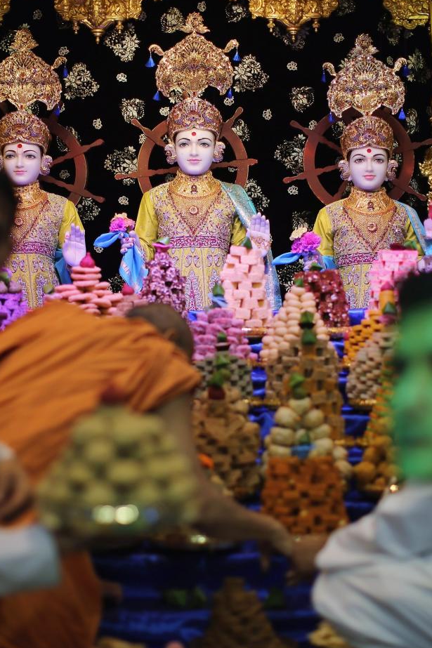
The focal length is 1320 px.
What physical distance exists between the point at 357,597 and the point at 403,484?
66cm

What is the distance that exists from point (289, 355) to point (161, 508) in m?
3.47

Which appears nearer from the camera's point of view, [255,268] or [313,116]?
[255,268]

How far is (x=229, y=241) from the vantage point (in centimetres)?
752

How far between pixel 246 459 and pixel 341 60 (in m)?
4.72

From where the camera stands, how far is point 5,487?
187 centimetres

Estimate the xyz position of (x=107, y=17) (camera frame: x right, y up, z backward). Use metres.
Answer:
(-0.66, 1.86, -7.96)

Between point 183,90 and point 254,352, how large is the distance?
2466mm

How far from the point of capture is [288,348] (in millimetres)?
5324

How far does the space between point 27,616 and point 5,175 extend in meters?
0.72

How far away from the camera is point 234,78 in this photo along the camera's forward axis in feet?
27.9

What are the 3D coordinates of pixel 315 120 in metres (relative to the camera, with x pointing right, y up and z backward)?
(0.64, 1.32, -8.54)

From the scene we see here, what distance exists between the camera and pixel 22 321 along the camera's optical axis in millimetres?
2658

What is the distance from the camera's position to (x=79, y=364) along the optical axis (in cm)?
249

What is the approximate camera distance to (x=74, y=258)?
24.0 ft

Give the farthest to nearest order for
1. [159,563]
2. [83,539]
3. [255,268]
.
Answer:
[255,268] > [159,563] > [83,539]

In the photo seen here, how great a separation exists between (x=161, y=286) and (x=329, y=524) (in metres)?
2.63

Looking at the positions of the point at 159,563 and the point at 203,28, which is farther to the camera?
the point at 203,28

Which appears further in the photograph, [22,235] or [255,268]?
[22,235]

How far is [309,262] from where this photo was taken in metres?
6.69

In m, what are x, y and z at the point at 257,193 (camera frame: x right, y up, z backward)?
(0.27, 0.84, -8.50)

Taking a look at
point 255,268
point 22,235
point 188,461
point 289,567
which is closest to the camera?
point 188,461

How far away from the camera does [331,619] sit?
105 inches
